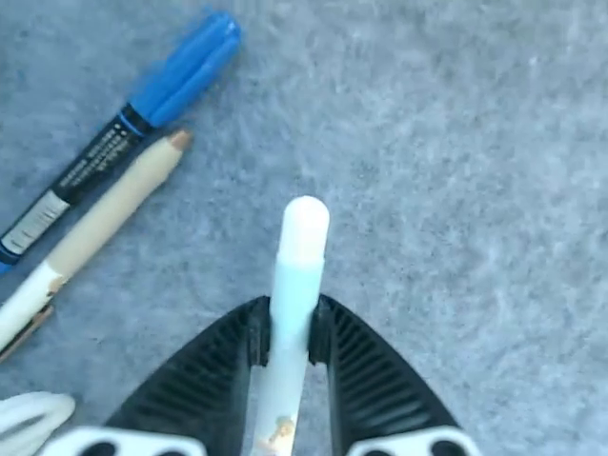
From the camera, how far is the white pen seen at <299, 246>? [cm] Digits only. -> 11.4
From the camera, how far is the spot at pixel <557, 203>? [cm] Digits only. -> 14.4
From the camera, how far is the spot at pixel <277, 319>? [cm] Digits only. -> 12.2
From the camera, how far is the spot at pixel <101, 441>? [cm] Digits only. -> 7.0
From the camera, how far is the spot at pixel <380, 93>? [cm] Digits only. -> 13.9
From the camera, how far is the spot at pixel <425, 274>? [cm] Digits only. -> 15.3
